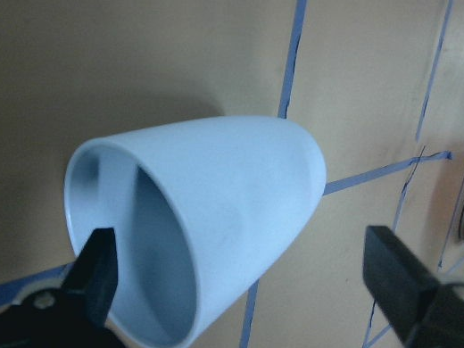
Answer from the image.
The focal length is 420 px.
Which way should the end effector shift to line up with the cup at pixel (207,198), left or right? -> I'd say left.
